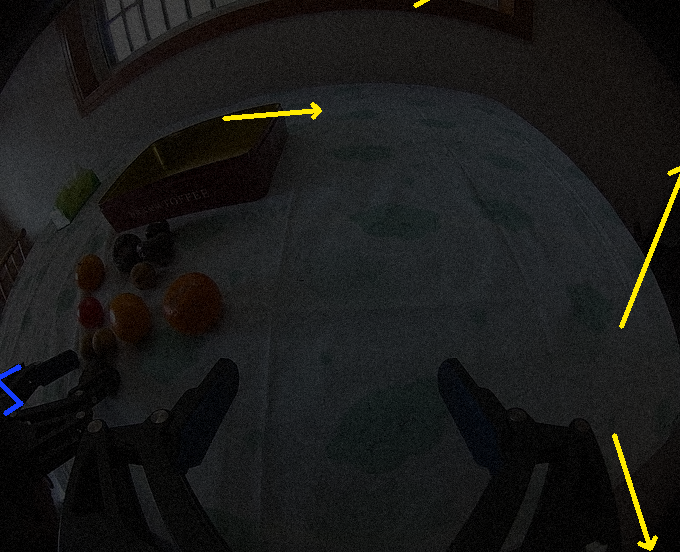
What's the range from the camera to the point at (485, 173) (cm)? 24.0
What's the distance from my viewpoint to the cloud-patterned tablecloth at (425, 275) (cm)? 17.1
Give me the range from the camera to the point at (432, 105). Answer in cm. 38.1
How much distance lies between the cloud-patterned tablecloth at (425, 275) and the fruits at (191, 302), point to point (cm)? 15.2
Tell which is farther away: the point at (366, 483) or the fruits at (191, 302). fruits at (191, 302)
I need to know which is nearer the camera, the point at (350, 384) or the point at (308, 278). point at (350, 384)
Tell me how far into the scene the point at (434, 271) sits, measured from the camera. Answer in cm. 17.3
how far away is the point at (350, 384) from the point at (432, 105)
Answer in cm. 49.6
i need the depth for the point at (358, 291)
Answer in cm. 16.8
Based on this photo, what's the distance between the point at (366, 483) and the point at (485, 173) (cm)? 30.5
